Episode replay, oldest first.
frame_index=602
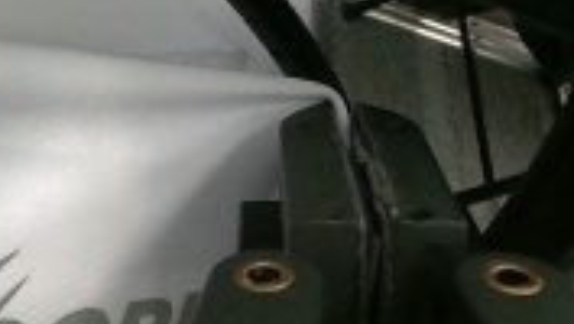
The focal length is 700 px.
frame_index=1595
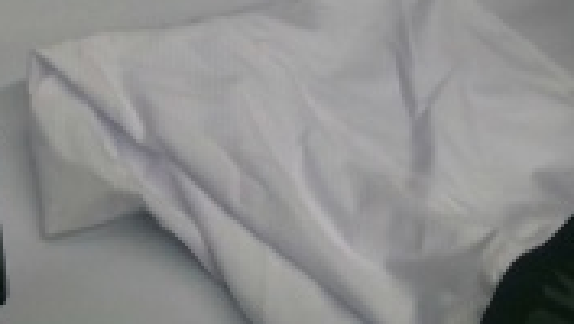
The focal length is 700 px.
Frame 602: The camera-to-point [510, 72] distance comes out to 1.306 meters.
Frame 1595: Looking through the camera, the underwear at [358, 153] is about 0.285 meters away.
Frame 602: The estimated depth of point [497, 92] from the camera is 1.262 meters.
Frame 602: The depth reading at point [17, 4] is 0.157 meters.
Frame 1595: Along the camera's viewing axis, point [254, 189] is 0.255 meters out.
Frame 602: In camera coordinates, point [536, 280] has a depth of 0.073 meters.
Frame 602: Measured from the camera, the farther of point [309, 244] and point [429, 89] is point [429, 89].
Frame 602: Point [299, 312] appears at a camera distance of 0.068 meters.
